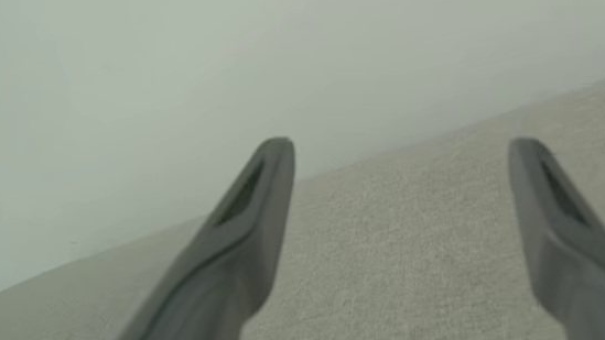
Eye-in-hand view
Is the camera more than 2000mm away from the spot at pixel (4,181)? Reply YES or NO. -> NO
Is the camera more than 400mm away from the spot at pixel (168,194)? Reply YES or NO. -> YES
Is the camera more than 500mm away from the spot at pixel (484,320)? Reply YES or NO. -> NO
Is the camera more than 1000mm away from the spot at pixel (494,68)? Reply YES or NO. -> NO
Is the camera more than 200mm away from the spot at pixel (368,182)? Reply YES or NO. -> YES
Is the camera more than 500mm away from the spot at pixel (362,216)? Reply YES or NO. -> NO
